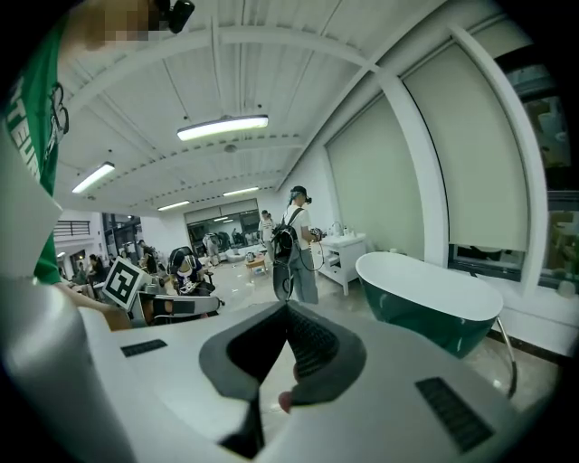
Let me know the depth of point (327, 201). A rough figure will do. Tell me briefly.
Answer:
Depth: 2.5 m.
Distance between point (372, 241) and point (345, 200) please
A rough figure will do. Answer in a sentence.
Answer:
That's roughly 0.9 m.
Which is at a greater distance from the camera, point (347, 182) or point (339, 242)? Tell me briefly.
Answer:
Point (347, 182), by depth.
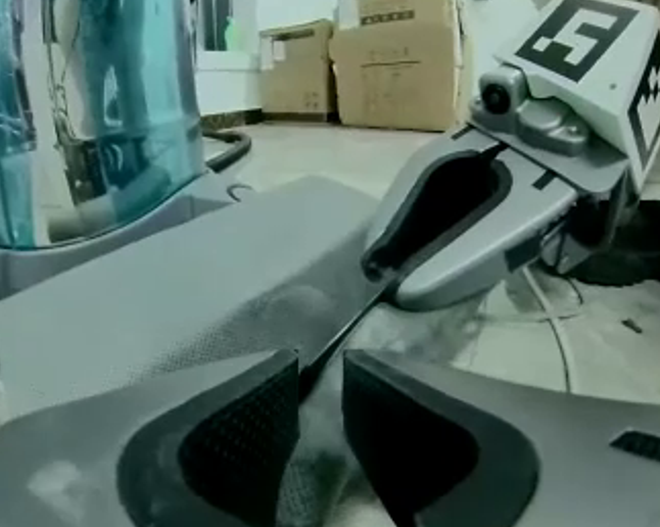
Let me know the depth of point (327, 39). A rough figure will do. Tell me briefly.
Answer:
Depth: 1.2 m.
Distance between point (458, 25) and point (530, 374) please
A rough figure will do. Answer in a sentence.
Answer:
That's roughly 1.3 m.
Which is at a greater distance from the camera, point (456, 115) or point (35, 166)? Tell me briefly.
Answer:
Point (456, 115), by depth.
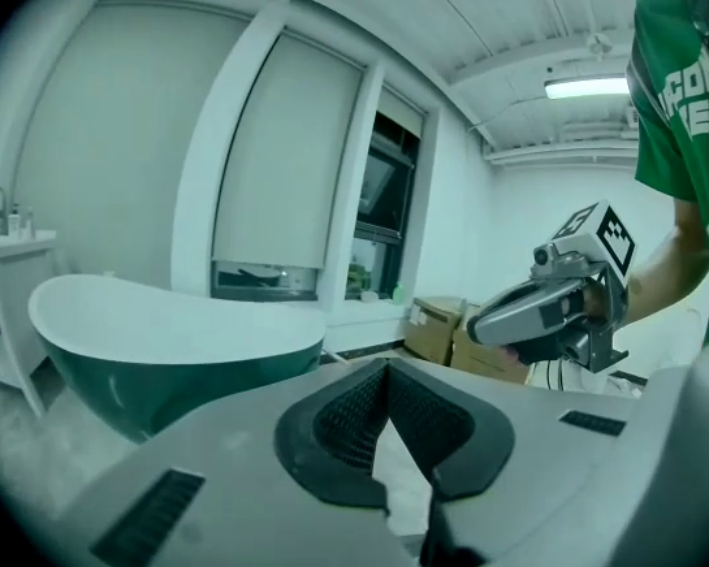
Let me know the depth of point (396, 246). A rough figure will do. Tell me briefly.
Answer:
Depth: 2.0 m.
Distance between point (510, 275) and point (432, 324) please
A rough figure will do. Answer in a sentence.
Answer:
That's roughly 1.6 m.
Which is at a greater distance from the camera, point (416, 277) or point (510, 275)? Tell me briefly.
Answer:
Point (510, 275), by depth.
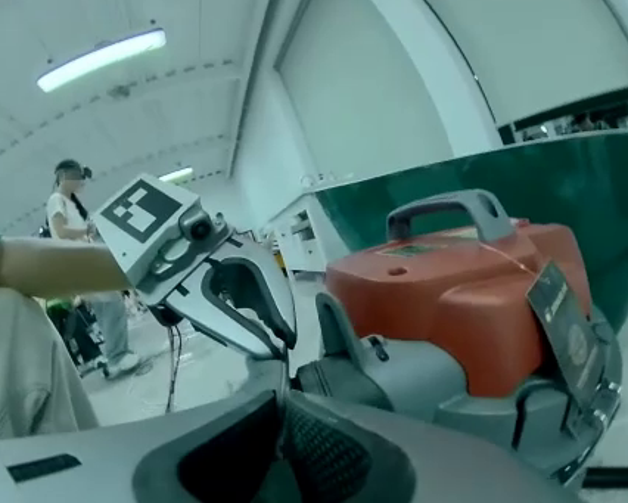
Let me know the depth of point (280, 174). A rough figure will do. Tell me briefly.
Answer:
Depth: 2.9 m.
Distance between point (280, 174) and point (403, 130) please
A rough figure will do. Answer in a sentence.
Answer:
That's roughly 1.9 m.
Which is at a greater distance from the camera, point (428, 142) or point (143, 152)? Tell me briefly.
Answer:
Point (143, 152), by depth.
